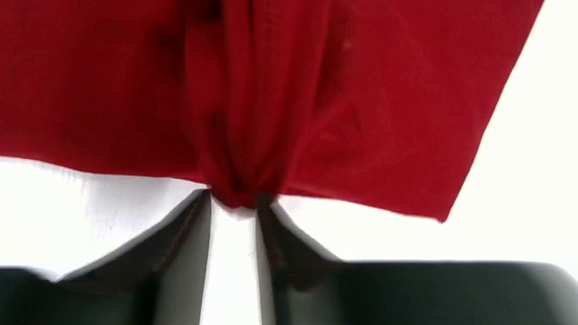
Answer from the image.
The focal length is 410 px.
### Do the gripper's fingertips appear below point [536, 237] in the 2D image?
no

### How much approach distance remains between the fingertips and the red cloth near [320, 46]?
~44 mm

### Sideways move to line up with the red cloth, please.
32 mm to the right

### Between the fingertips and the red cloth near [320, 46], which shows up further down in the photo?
the fingertips

